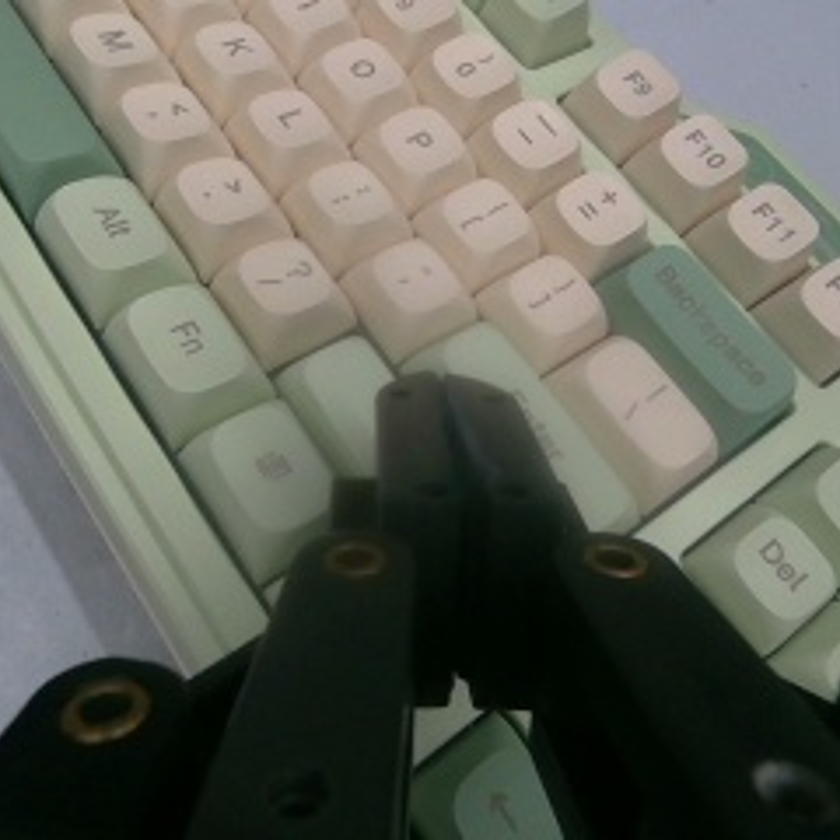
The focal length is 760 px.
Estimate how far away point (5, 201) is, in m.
0.12
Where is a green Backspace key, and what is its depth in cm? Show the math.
Position in the image: (705, 348)
Endpoints: (633, 260), (767, 426)
Apparent span = √((767 - 633)² + (426 - 260)²) = 213 px
True span ≈ 3.6 cm
Distance from the camera = focal length × true span / apparent span = 760 × 3.6 / 213 = 12.8 cm
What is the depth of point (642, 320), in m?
0.13
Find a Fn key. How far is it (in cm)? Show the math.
Position in the image: (183, 344)
Endpoints: (144, 294), (221, 419)
Apparent span = √((221 - 144)² + (419 - 294)²) = 147 px
True span ≈ 2.2 cm
Distance from the camera = focal length × true span / apparent span = 760 × 2.2 / 147 = 11.4 cm
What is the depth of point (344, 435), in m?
0.10
